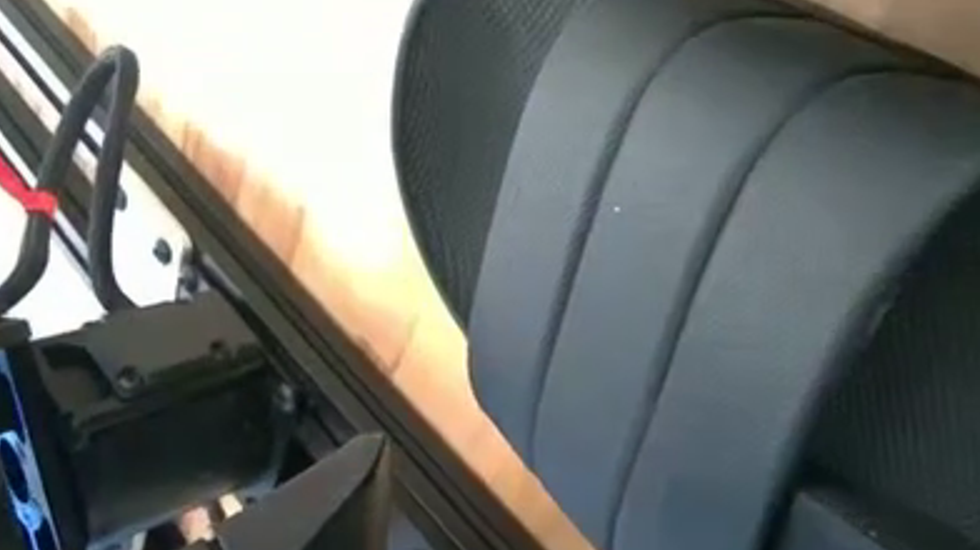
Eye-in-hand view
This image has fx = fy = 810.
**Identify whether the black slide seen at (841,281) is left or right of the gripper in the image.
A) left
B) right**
B

